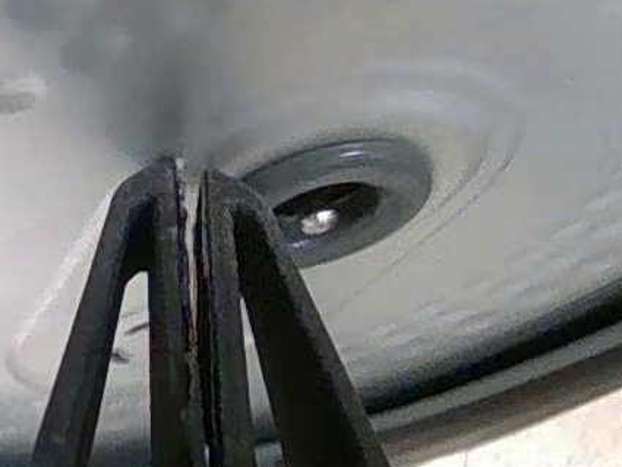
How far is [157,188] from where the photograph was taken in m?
0.127

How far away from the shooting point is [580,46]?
162 millimetres

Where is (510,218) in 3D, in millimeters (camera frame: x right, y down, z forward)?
(39, -3, 208)

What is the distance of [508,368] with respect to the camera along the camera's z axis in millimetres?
273

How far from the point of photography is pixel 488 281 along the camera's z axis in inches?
9.12

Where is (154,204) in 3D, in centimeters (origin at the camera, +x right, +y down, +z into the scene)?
(-2.1, -0.4, 12.4)

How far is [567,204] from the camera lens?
211 mm

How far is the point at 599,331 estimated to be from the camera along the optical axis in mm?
269

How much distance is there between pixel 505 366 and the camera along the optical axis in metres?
0.274

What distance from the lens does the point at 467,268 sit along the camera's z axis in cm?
22.2

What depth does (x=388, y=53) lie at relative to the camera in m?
0.146
